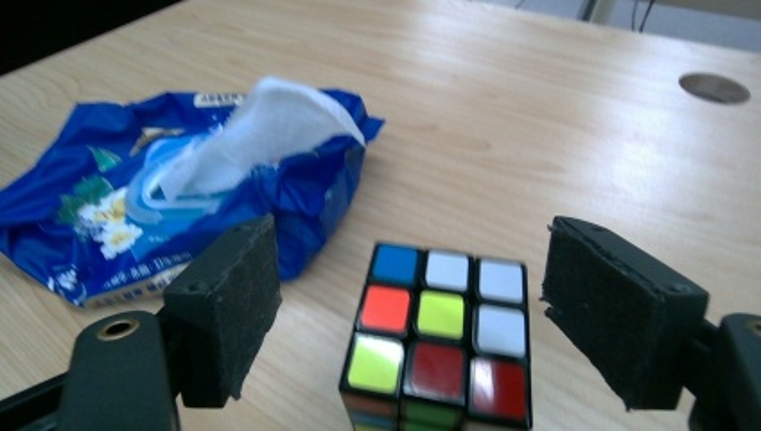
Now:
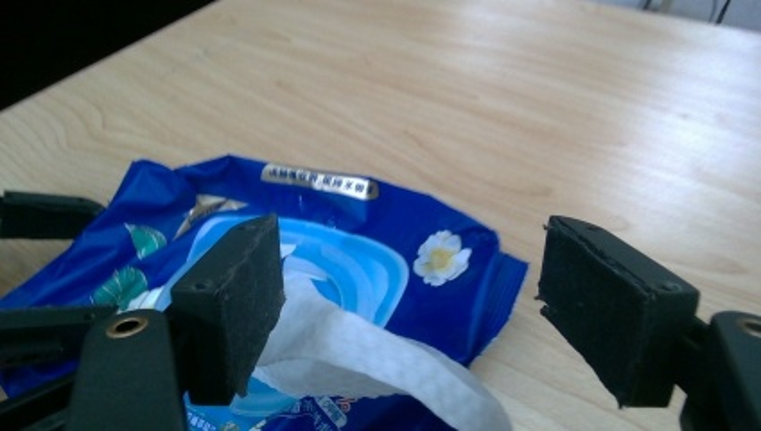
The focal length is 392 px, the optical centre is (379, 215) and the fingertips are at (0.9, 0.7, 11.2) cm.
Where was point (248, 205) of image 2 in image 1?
[186, 131]
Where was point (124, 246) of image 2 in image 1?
[88, 161]
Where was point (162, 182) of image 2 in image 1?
[114, 116]
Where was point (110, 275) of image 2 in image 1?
[79, 181]
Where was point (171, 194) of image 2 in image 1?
[122, 124]
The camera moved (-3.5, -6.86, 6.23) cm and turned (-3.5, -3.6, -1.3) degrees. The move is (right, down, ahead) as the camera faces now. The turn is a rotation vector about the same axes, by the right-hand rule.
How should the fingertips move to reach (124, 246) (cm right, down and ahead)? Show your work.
Match in image 1: (88, 161)
Lens distortion: small
With the camera's turn undone = (88, 161) rotated by (3.5, 3.6, 1.3) degrees = (123, 133)
Shift in y = 133 - 246 = -113 px
Pixels from centre = 133 - 215 = -82 px
Depth = (focal length * move down - pixels from centre * move ahead) / shift = (392 * (-6.86) - (-82) * 6.23) / (-113) = (-2689.12 - (-510.86)) / (-113) = -2178.26 / (-113) = 19.3 cm
Right of the camera ≈ -12.7 cm
Down from the camera ≈ 1.6 cm
Offset = (right, down, depth) - fingertips = (-12.7, 1.6, 19.3) - (0.9, 0.7, 11.2) = (-13.6, 0.9, 8.1) cm
Between the fingers? no
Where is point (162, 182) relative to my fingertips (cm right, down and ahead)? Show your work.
Match in image 1: (114, 116)
Lens distortion: small
With the camera's turn undone = (114, 116) rotated by (3.5, 3.6, 1.3) degrees = (147, 89)
Shift in y = 89 - 182 = -93 px
Pixels from centre = 89 - 215 = -126 px
Depth = (focal length * move down - pixels from centre * move ahead) / shift = (392 * (-6.86) - (-126) * 6.23) / (-93) = (-2689.12 - (-784.98)) / (-93) = -1904.14 / (-93) = 20.5 cm
Right of the camera = (x - centre x) * depth / focal length = (162 - 379) * 20.5 / 392 = -11.3 cm
Down from the camera = (y - centre y) * depth / focal length = (182 - 215) * 20.5 / 392 = -1.7 cm
Offset = (right, down, depth) - fingertips = (-11.3, -1.7, 20.5) - (0.9, 0.7, 11.2) = (-12.2, -2.4, 9.3) cm
Between the fingers? no
